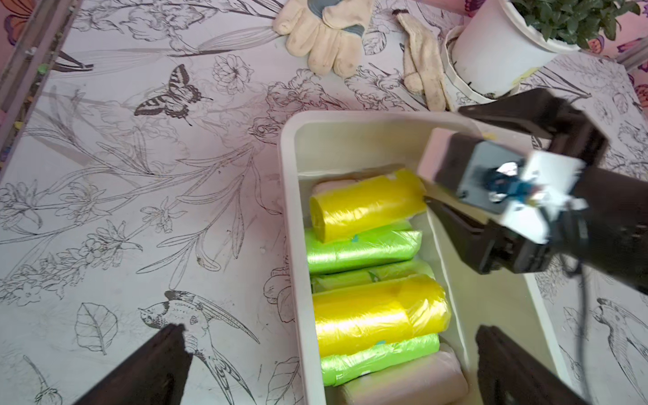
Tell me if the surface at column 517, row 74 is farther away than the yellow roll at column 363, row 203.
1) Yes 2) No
1
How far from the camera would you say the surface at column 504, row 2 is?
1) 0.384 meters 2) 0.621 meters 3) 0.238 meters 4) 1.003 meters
1
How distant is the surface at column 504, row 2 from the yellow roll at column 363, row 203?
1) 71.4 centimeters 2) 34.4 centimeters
2
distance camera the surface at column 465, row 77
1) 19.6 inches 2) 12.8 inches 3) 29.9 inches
1
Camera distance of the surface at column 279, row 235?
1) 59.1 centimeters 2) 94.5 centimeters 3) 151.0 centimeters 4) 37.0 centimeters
4
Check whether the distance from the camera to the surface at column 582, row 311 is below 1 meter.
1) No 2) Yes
2
